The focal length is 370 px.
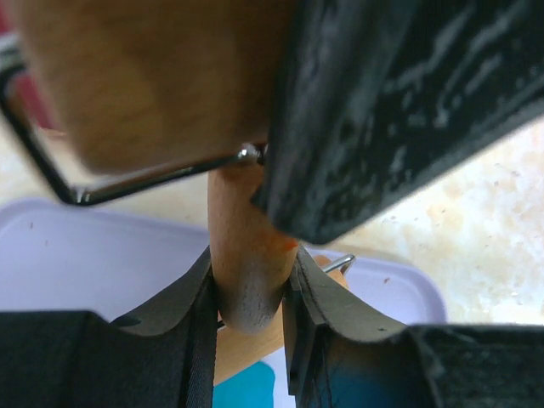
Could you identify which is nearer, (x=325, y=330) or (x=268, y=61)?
(x=268, y=61)

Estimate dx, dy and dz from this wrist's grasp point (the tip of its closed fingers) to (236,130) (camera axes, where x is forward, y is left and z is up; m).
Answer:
(-0.098, -0.001, 0.030)

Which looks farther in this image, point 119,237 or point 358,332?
point 119,237

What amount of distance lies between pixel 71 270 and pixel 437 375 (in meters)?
0.239

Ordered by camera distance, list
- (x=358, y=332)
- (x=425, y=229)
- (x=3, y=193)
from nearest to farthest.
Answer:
(x=358, y=332), (x=3, y=193), (x=425, y=229)

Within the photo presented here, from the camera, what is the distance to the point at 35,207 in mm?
233

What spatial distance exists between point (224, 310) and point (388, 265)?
6.98 inches

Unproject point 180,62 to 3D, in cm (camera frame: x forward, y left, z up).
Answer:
(4.3, 1.1, 1.7)

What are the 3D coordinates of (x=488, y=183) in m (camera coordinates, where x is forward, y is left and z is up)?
(0.307, -0.177, 0.017)

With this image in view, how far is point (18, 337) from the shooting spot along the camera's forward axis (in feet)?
0.101

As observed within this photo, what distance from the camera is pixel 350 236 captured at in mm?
270

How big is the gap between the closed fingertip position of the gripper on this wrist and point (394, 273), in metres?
0.152

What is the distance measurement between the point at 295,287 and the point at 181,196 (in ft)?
0.554

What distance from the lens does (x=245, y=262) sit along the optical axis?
0.323 feet

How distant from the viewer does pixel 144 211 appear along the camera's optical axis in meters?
0.247

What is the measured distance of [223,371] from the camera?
0.403ft

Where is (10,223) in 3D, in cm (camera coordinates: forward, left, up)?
(22.6, 16.7, -1.2)

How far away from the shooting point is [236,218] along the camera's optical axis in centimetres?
9.2

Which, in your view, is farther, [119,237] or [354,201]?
[119,237]

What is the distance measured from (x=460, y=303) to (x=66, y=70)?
0.973 feet

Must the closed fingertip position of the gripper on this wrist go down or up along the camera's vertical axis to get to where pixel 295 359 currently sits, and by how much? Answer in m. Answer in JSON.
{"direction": "down", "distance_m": 0.023}

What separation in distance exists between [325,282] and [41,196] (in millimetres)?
214

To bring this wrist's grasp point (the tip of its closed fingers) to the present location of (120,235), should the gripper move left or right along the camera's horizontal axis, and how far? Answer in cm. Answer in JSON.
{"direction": "left", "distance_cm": 9.4}

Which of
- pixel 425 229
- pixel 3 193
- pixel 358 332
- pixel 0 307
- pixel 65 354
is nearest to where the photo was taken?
pixel 65 354

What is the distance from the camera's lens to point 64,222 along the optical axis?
23.4 cm

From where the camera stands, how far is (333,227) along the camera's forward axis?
0.046 metres
